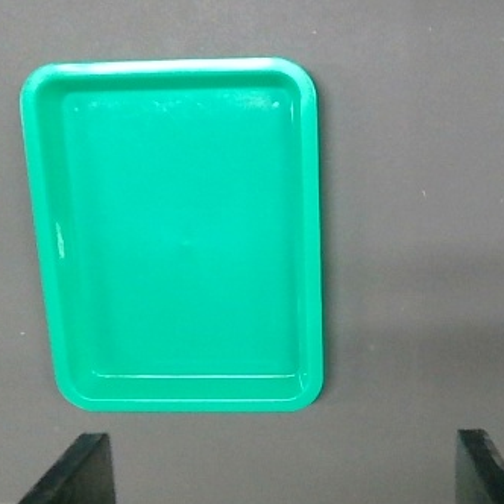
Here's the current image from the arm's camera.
Question: How far forward must the end effector still travel before its fingertips come level with the empty green tray near (172, 234)? I need it in mm.
Answer: 407

Question: How far is the empty green tray near (172, 234) laterally from where the fingertips are? I need it in mm.
Answer: left: 136

